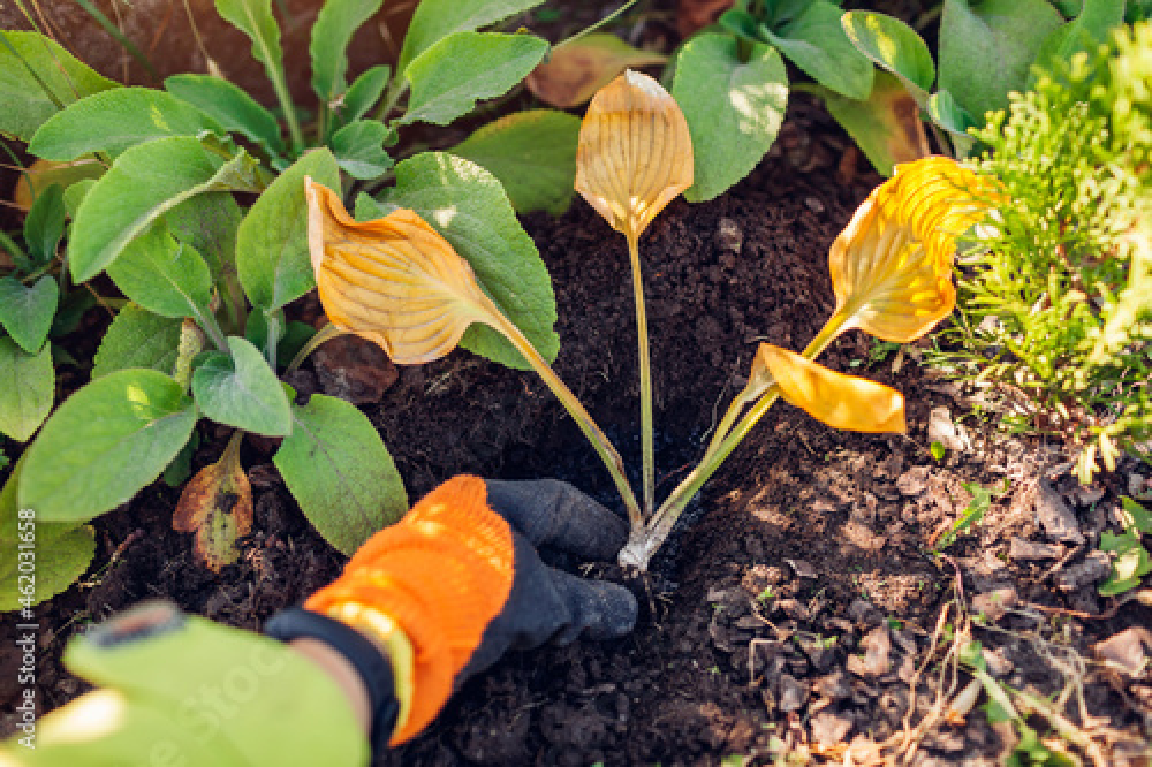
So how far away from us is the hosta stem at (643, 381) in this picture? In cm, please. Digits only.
57.2
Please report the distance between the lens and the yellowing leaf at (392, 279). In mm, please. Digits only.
535
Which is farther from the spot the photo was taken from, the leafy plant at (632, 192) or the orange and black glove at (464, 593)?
leafy plant
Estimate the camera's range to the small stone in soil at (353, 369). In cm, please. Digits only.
63.4
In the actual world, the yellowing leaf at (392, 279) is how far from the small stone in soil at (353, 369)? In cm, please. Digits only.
11.5
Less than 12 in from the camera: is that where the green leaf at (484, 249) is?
no
